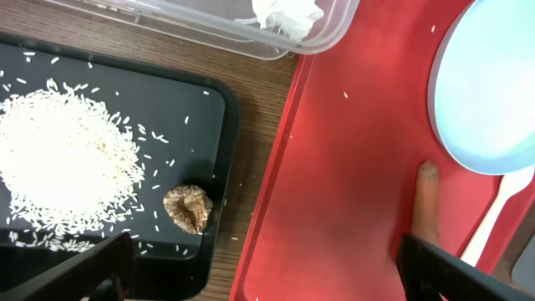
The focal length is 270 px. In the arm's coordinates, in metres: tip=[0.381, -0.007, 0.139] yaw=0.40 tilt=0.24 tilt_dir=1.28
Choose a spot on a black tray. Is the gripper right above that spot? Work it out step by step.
Black tray: at (164, 95)
Spot straight below the gripper: (240, 143)
Gap right in the image ≈ -0.061 m
Gap up in the image ≈ 0.041 m
Image right, in the arm's axes = (cos(yaw), sin(yaw)) = (cos(0.40), sin(0.40)) = (0.921, 0.389)
Image up, in the arm's axes = (-sin(yaw), cos(yaw)) = (-0.389, 0.921)
Move = gap right * image right + gap up * image up = -0.061 * (0.921, 0.389) + 0.041 * (-0.389, 0.921) = (-0.072, 0.014) m
Target = tip + move = (0.381, -0.007) + (-0.072, 0.014) = (0.309, 0.007) m
Length of the move = sqrt((-0.072)^2 + 0.014^2) = 0.073 m
Lined up (within 0.02 m)? 0.073 >= 0.02, so no
